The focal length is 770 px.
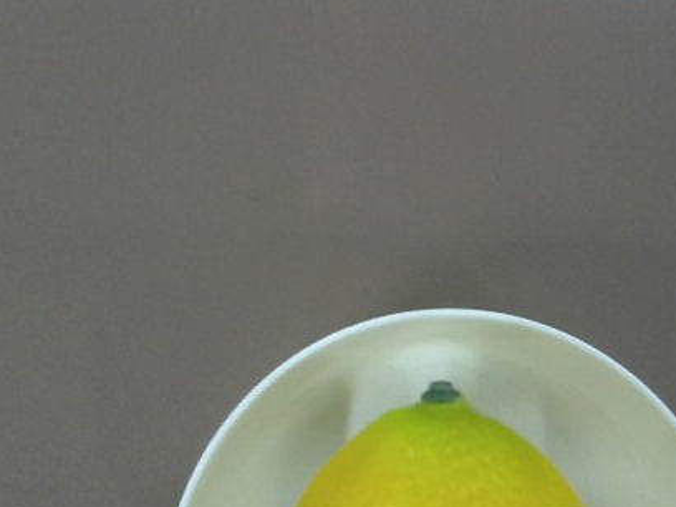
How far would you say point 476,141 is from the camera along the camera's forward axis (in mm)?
213

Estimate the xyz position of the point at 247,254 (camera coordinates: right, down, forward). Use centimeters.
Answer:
(-2.5, 0.0, 21.5)

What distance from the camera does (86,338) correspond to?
21.6 centimetres

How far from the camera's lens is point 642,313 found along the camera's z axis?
0.684ft

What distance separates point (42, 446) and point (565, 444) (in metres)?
0.138

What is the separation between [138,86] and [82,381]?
82 mm

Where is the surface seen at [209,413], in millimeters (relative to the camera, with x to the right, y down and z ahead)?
(-34, 43, 213)

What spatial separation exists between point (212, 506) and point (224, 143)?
9.5 cm

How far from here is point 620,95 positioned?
0.695 feet

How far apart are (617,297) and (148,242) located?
130 millimetres

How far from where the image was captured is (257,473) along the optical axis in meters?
0.193

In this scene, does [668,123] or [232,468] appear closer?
[232,468]

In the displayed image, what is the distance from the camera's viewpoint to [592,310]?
20.9 cm

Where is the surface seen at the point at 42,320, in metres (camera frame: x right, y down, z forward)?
(-0.080, 0.018, 0.216)

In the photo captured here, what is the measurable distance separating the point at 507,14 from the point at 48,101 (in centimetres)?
13.2

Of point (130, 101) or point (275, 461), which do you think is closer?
point (275, 461)

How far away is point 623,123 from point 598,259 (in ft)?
0.129

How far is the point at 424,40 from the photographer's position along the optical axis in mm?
215

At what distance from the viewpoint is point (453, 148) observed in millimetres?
213

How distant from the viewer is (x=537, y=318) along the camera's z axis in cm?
21.0
